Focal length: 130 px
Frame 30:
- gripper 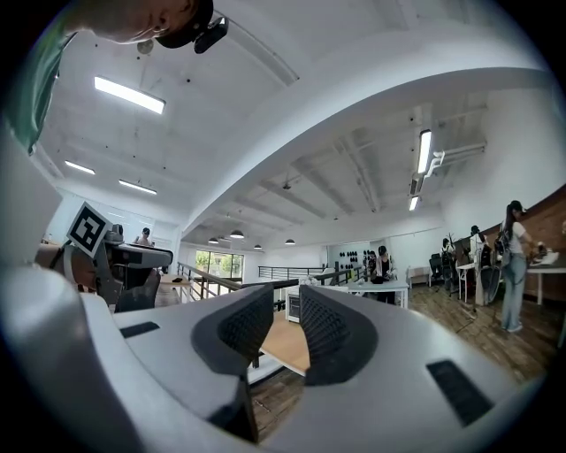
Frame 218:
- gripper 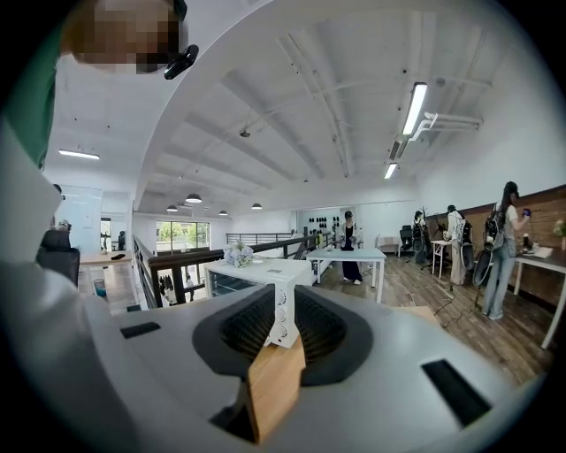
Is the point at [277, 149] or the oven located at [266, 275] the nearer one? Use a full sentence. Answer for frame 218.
Checking the point at [277, 149] against the oven located at [266, 275], the one with less depth is the oven located at [266, 275].
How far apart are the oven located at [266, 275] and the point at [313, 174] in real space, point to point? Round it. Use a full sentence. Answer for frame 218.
The point at [313, 174] lies at a distance from the oven located at [266, 275] of about 6.4 m.
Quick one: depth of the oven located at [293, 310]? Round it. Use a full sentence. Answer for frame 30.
The range from the camera to the oven located at [293, 310] is 0.9 m.
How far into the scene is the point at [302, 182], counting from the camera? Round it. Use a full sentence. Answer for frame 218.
From where the picture was taken, the point at [302, 182] is about 6.7 m away.
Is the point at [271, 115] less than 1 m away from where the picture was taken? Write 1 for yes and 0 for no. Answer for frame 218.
0
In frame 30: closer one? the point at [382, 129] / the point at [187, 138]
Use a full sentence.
Between the point at [382, 129] and the point at [187, 138], the one closer to the camera is the point at [382, 129].
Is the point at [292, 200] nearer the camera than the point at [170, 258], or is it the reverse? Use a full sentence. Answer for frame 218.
When the point at [292, 200] and the point at [170, 258] are compared by distance to the camera, the closer is the point at [170, 258].
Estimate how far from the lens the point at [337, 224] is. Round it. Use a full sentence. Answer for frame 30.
The point at [337, 224] sits 6.9 m from the camera.
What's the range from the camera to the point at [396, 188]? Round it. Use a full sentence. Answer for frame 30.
The point at [396, 188] has a depth from the camera of 3.8 m.
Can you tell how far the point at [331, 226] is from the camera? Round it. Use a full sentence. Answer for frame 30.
The point at [331, 226] has a depth from the camera of 7.1 m.
